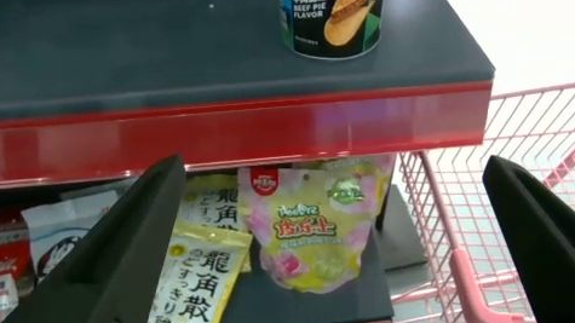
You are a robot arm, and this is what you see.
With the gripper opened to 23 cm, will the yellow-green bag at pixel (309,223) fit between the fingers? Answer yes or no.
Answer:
Yes.
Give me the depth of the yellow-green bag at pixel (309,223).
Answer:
~19.6 in.
